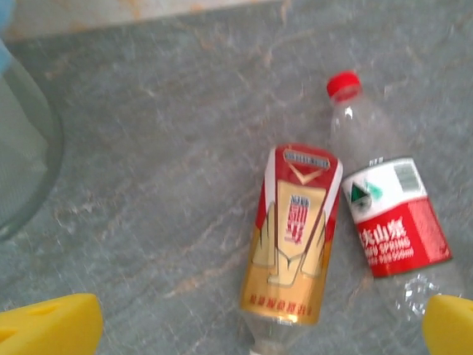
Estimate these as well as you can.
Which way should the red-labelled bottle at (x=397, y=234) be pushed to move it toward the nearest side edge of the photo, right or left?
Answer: right
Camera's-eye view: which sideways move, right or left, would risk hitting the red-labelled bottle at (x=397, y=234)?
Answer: right
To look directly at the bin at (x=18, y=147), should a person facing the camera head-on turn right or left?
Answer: right
